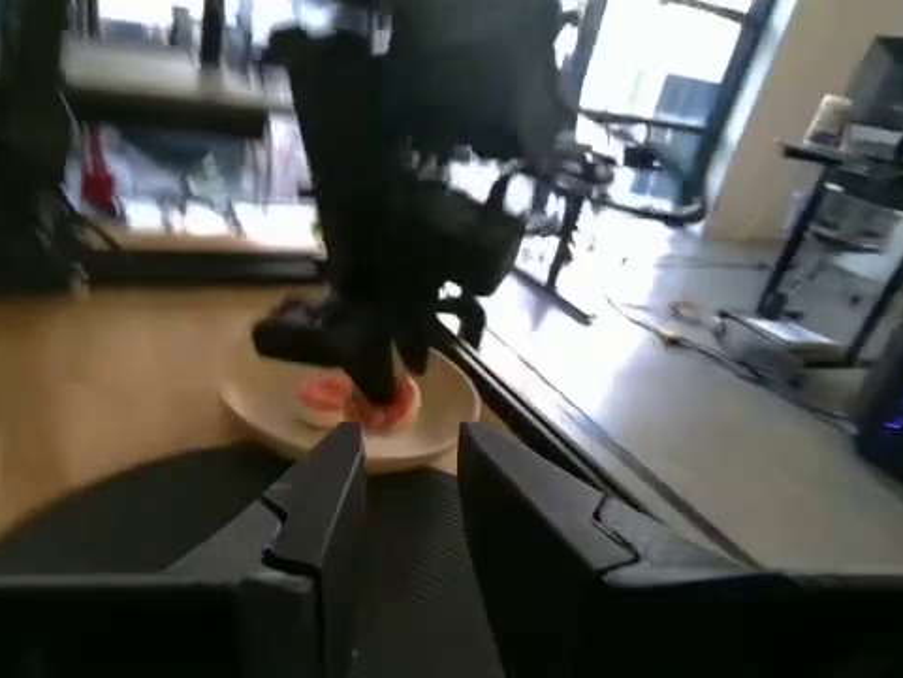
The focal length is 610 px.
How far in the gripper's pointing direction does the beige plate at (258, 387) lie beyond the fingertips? 12.3 in
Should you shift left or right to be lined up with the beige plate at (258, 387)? Left
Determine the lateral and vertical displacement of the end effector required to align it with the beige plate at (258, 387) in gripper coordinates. 3.5 in to the left; 5.3 in down
